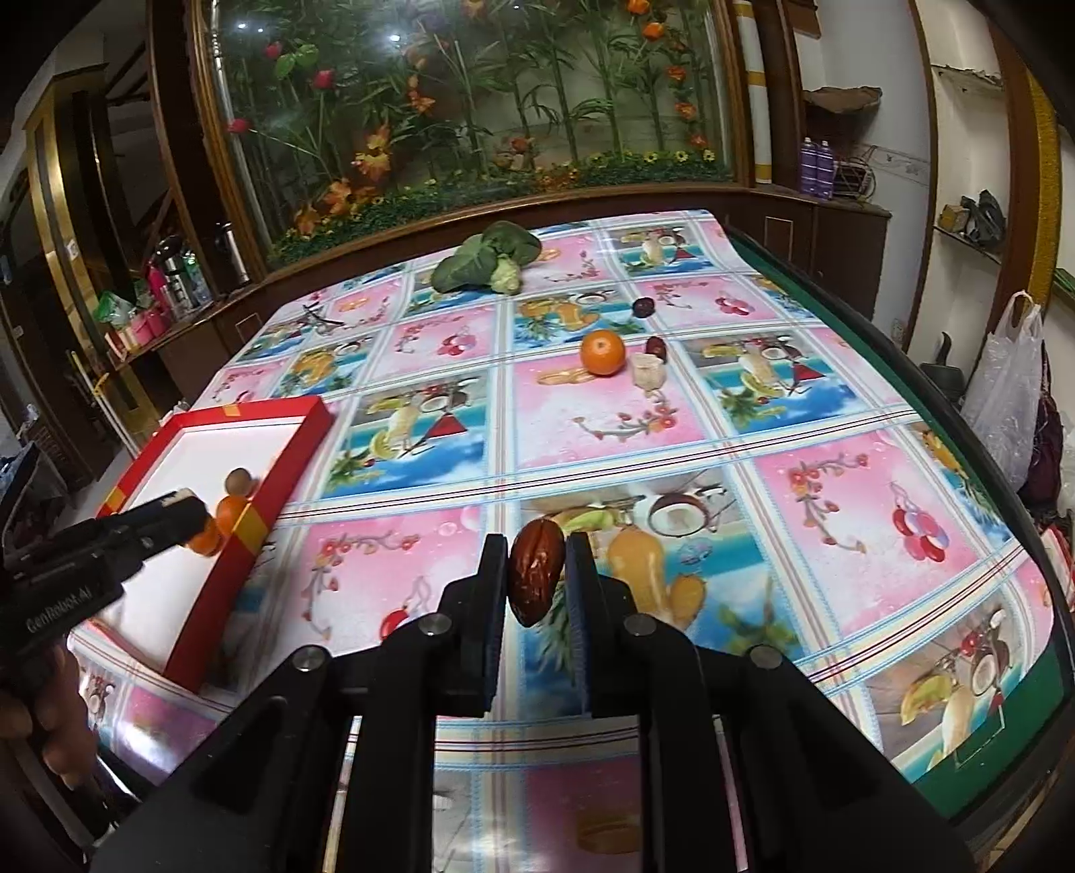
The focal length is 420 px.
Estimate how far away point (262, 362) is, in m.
0.47
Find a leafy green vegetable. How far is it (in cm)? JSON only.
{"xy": [486, 266], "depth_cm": 44.5}
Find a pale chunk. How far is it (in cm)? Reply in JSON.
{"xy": [648, 371], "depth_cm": 27.7}
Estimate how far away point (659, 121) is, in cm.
99.4
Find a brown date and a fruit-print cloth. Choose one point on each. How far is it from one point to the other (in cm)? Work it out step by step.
Brown date: at (533, 579), depth ≈ 10.7 cm
Fruit-print cloth: at (605, 430), depth ≈ 26.1 cm
Gap across the image ≈ 6.4 cm
Depth gap = 26.1 − 10.7 = 15.4 cm
Straight-line distance = √(gap across the image² + depth gap²) = √(6.4² + 15.4²) = 16.7 cm
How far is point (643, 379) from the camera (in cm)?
28.1
